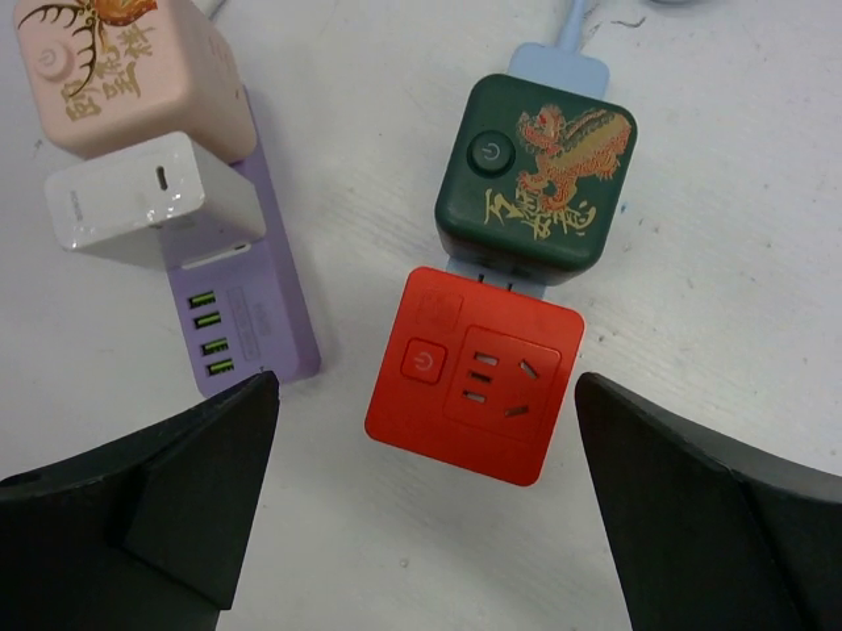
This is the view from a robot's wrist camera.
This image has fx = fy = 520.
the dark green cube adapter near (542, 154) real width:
0.055 m.
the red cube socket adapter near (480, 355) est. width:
0.058 m.
